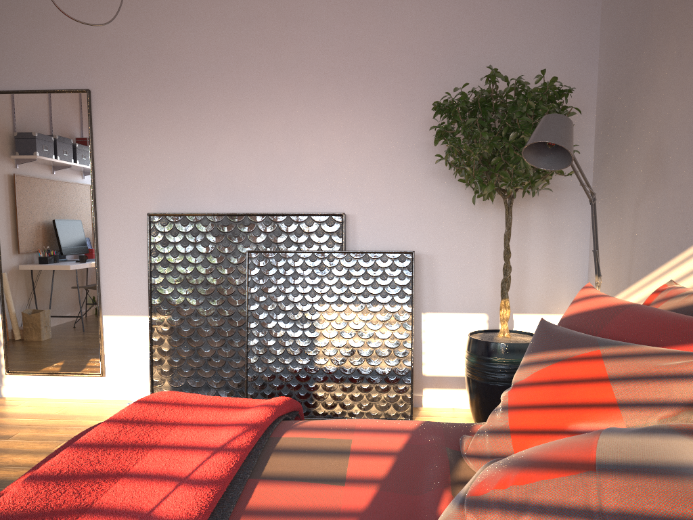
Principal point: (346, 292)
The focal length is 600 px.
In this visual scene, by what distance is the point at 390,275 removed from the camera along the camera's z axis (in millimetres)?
3606

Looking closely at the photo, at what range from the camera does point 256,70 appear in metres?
3.69

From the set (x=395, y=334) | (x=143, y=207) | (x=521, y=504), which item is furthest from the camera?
(x=143, y=207)

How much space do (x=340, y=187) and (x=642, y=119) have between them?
1.70 m

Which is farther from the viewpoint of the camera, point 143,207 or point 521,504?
point 143,207

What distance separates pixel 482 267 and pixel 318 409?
4.38ft

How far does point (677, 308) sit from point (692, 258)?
65 cm

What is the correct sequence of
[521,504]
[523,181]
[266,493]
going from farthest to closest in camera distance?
[523,181]
[266,493]
[521,504]

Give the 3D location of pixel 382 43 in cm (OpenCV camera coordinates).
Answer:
(22, -150, 362)

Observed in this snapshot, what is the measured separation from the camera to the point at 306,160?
12.3 ft

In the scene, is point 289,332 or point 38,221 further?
point 38,221

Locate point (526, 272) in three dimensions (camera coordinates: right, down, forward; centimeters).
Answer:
(111, -13, 372)

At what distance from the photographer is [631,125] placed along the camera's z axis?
3038 millimetres

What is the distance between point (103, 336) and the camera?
3986mm

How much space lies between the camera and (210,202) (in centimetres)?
382

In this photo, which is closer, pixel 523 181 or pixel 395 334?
pixel 523 181

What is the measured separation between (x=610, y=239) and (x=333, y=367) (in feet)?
5.71

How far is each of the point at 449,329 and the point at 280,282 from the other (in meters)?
1.10

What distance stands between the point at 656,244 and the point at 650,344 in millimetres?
1275

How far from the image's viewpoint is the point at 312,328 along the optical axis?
143 inches

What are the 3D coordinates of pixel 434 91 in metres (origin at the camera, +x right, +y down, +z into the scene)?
(0.53, -1.22, 3.63)

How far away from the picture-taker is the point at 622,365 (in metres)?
1.51

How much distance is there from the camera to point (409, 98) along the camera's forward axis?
143 inches
